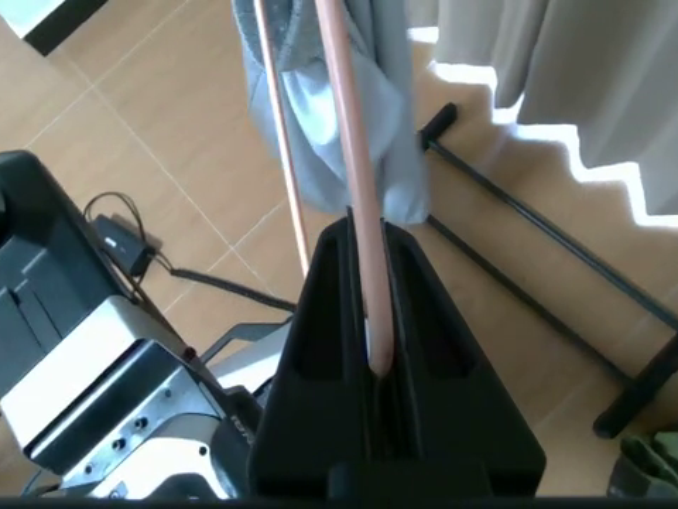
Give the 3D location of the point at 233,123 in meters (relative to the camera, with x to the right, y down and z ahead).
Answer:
(-0.288, -0.357, 1.252)

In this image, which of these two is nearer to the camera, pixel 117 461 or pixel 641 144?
pixel 117 461

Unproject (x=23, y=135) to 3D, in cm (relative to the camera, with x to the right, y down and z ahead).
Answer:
(-96.5, -36.5, 137.8)

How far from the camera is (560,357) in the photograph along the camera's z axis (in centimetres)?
96.6

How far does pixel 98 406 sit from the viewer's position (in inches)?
14.21

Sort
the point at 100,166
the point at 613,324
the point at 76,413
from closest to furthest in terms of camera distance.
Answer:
the point at 76,413 → the point at 613,324 → the point at 100,166

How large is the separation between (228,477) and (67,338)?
17.5 centimetres

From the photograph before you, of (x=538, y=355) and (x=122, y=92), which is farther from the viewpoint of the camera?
(x=122, y=92)

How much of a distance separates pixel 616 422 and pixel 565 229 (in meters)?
0.403

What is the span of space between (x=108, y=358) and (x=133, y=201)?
100.2 centimetres

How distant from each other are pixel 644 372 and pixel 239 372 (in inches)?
31.25

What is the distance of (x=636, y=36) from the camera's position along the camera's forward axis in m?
0.757

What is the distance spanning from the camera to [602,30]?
2.601 feet

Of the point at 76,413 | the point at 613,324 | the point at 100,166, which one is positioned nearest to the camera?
the point at 76,413

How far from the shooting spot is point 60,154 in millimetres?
1334

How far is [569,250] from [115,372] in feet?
3.113

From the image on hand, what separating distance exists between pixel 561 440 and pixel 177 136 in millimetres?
1197

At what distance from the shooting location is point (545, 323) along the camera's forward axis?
98.8 centimetres

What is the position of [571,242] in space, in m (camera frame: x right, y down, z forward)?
(0.509, -0.026, 1.011)

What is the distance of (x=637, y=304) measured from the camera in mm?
955

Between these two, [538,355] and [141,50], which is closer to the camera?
[538,355]

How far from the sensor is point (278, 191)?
1186mm

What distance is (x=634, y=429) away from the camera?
91.2cm
